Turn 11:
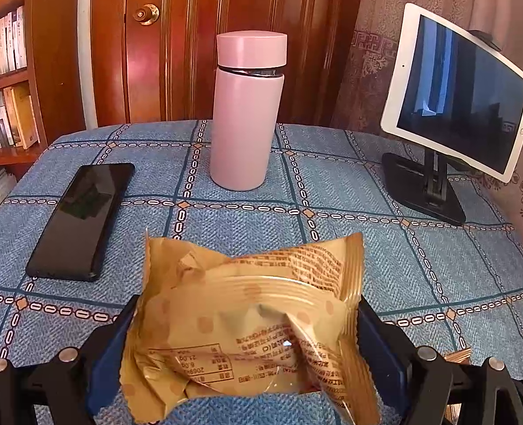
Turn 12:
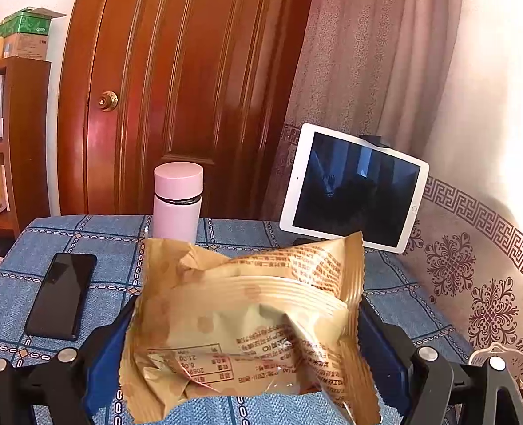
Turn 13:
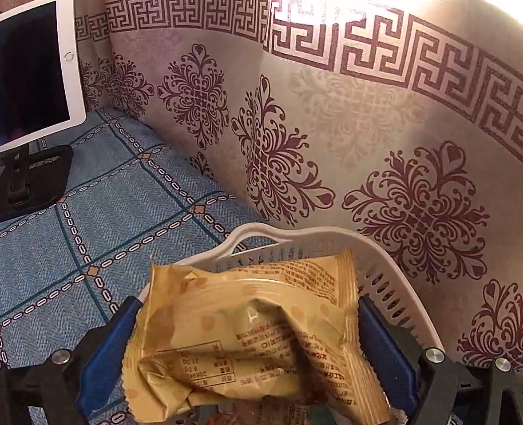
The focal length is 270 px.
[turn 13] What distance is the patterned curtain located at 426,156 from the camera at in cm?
16.8 centimeters from the camera.
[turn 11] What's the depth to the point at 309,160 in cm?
Approximately 36.5 centimeters.
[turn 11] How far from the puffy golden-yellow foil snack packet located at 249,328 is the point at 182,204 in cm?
Looks like 20.3 centimeters.
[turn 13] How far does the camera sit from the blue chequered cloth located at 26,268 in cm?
19.8 centimeters from the camera.
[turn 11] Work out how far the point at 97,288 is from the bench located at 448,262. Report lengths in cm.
Looks like 34.5 centimeters.
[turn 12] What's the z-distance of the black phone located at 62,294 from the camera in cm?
Its depth is about 27.7 centimeters.
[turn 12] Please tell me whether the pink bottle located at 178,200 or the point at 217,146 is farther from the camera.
The point at 217,146.
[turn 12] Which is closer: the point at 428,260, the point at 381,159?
The point at 381,159 sits closer.
